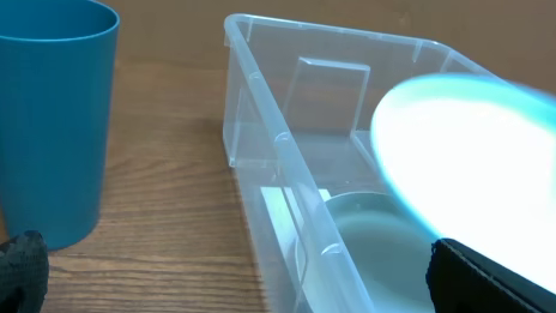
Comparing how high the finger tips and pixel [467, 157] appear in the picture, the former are lower.
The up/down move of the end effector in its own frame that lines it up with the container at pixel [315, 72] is 86 millimeters down.
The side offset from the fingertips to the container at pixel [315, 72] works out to 87 millimeters to the right.
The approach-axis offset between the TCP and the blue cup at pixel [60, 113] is 130 millimeters.
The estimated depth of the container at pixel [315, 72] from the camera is 459 millimeters.
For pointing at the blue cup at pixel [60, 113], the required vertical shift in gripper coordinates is down.
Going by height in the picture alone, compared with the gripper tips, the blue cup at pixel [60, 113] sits higher.
